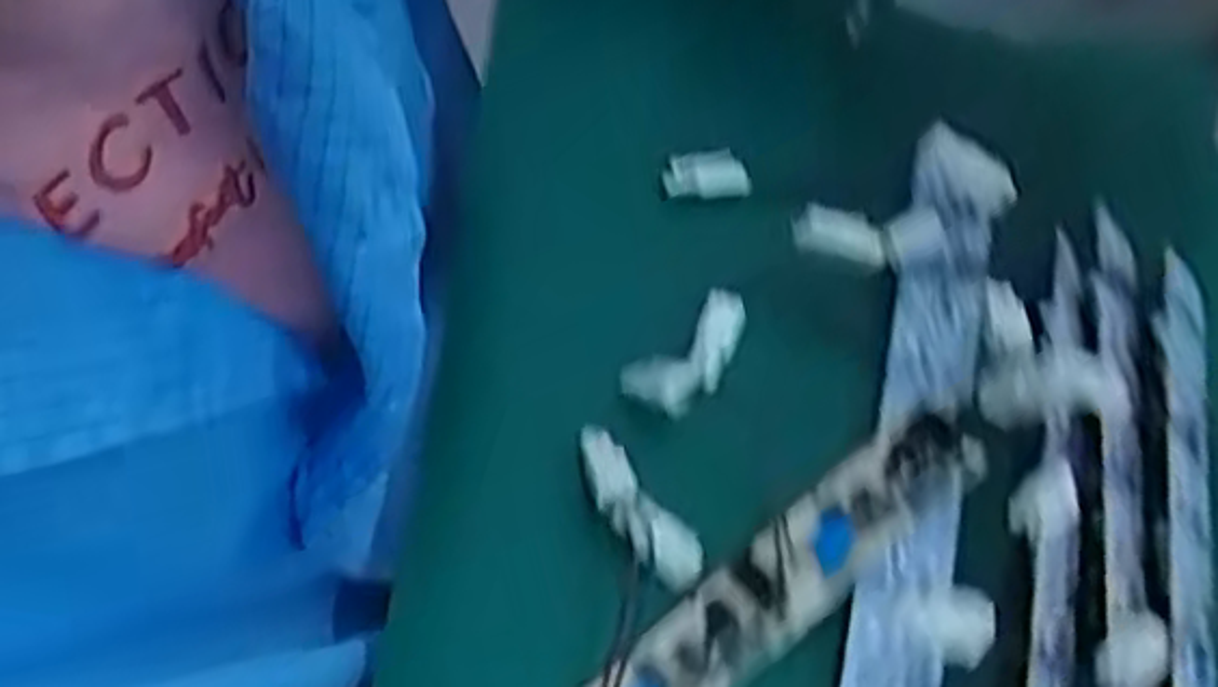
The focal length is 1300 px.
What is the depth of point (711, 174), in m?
0.409
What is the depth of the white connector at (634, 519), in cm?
35.1
